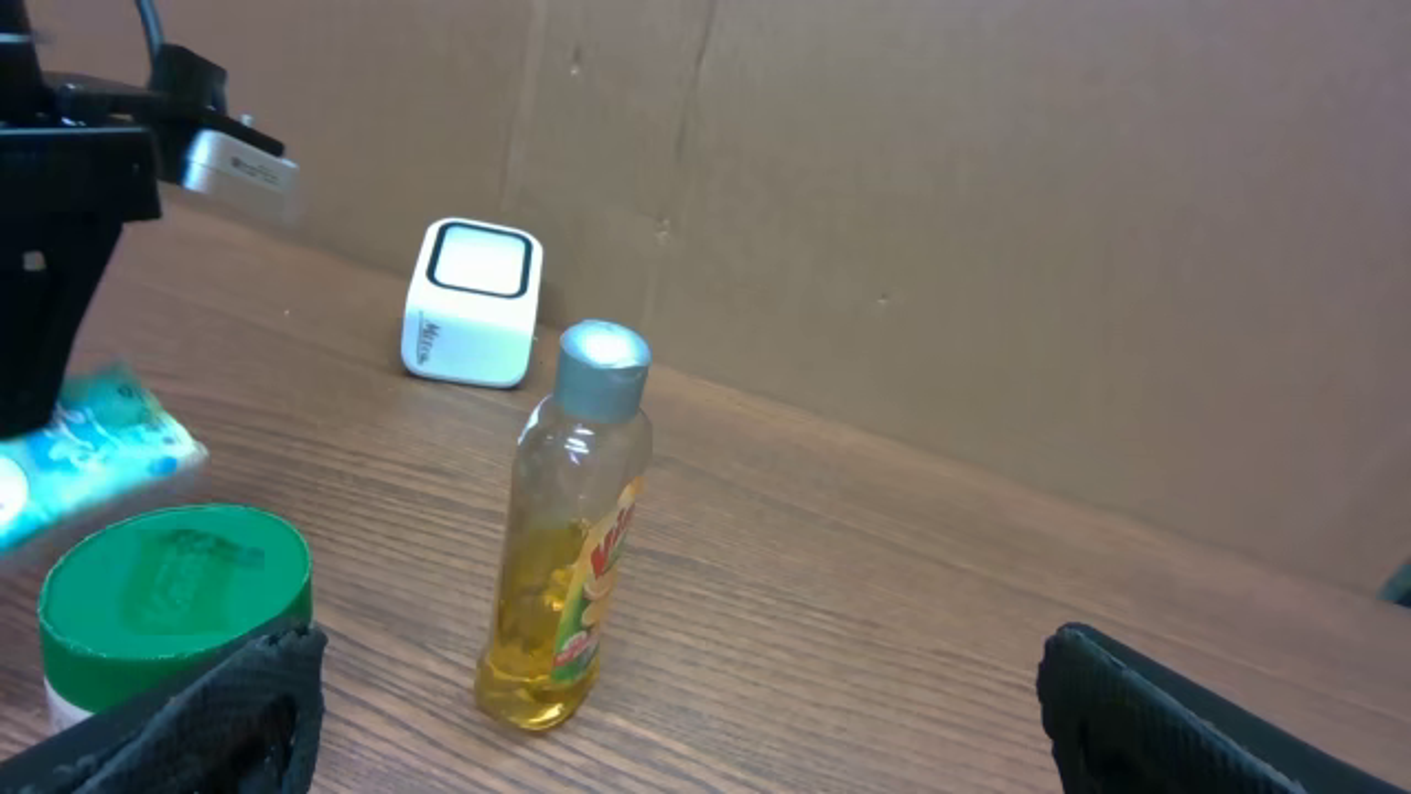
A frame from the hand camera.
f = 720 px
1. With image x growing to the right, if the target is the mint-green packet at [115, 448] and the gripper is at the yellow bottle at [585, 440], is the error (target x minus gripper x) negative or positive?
Negative.
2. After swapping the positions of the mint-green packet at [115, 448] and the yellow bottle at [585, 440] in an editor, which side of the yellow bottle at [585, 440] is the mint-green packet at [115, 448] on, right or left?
Right.
